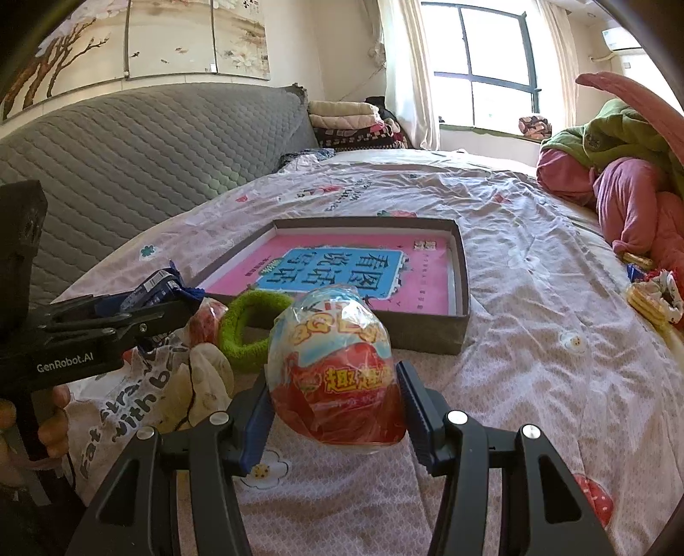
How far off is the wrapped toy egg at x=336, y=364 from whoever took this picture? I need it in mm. 84 millimetres
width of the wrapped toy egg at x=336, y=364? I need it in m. 0.048 metres
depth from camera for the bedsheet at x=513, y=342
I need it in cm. 18.6 centimetres
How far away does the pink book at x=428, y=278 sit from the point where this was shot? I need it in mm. 273 millimetres
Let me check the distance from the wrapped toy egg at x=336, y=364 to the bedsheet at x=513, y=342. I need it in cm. 18.2 centimetres
